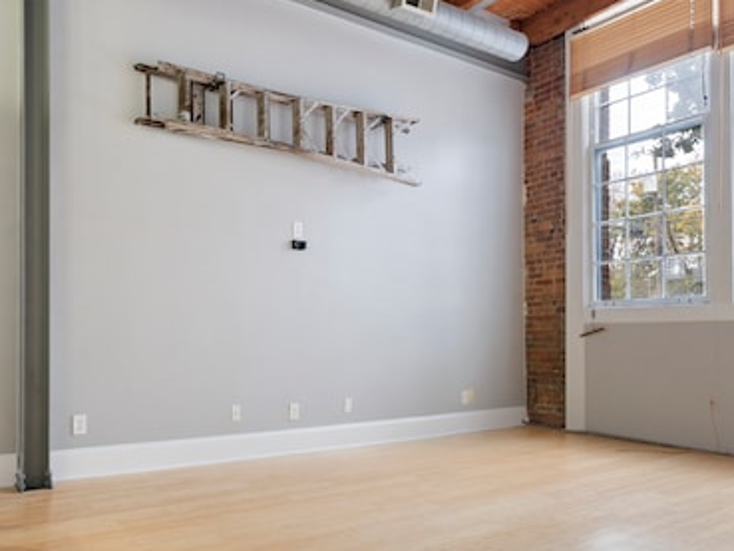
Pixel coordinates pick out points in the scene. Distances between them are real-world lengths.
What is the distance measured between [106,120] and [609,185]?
14.7ft

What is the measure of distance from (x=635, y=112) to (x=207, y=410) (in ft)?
14.9

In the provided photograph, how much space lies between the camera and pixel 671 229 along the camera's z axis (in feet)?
18.0

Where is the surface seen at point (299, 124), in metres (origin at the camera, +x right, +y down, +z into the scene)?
(-0.53, -1.16, 4.71)

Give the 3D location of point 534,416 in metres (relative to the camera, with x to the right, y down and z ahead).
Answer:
(1.63, 1.41, 6.31)

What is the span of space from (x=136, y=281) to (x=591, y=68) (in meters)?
4.62

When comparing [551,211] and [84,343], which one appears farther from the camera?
[551,211]

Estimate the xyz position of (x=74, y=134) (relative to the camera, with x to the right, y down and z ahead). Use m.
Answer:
(-1.87, -0.90, 3.75)

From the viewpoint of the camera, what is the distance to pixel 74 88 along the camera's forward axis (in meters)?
3.76

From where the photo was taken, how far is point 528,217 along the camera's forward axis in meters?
6.54

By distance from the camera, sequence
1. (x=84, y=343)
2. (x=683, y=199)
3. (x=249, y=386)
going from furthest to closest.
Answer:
1. (x=683, y=199)
2. (x=249, y=386)
3. (x=84, y=343)

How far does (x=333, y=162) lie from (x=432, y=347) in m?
1.91

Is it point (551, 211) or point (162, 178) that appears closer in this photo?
point (162, 178)

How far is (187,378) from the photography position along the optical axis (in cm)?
412

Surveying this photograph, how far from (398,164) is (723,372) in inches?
120

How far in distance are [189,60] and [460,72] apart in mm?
2817

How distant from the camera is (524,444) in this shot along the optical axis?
17.2 feet

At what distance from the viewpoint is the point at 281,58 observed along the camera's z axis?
4747mm

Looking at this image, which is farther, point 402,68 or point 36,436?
point 402,68

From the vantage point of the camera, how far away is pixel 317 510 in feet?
10.3

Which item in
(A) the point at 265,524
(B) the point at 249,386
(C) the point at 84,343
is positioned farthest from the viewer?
(B) the point at 249,386

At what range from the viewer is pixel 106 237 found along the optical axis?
383 centimetres

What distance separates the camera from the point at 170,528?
2763 mm
